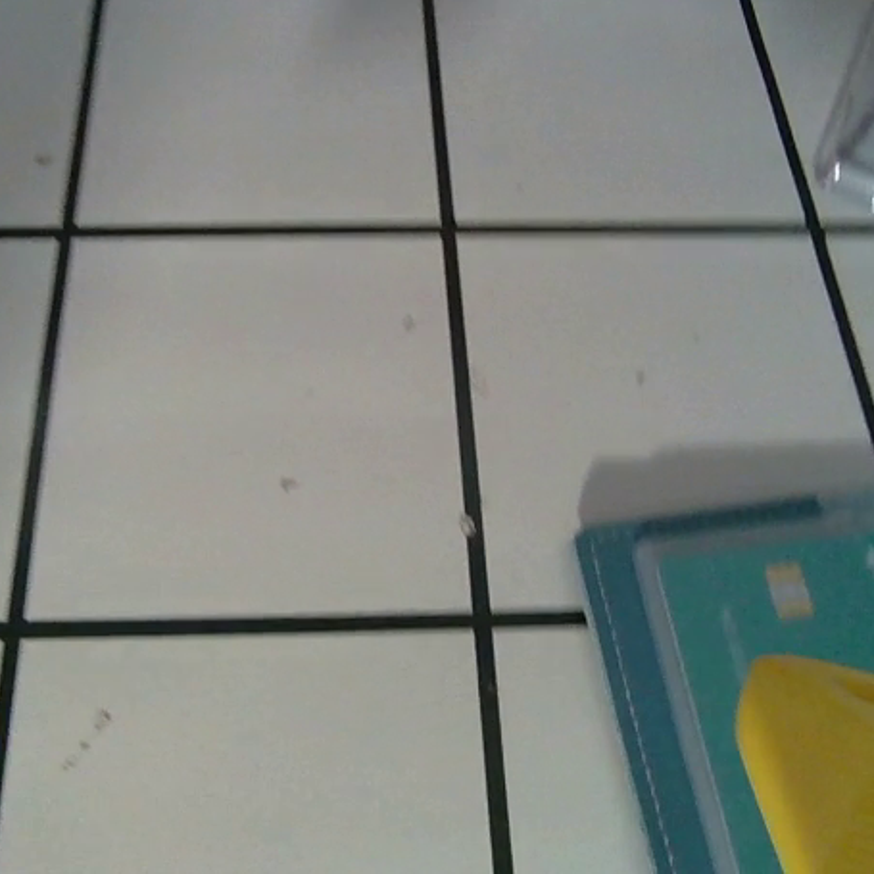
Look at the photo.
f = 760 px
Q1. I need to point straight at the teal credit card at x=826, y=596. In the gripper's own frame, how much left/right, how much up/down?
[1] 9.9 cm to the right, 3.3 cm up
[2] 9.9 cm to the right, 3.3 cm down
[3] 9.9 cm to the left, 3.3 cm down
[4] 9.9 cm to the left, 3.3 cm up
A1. 2

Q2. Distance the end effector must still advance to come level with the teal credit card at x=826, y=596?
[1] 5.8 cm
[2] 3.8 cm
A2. 1

